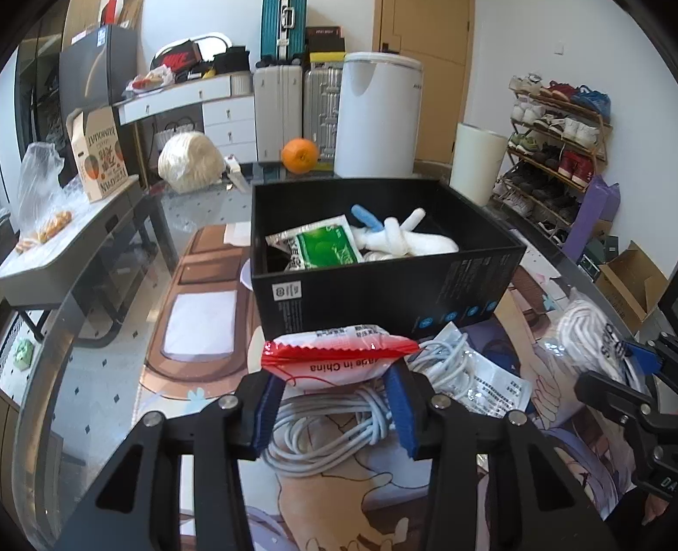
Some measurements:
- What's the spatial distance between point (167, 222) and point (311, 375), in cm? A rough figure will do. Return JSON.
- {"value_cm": 33}
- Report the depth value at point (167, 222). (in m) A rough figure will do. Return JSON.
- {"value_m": 0.30}
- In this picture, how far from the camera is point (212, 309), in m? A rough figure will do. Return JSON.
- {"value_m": 0.19}
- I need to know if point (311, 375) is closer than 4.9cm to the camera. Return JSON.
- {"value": false}
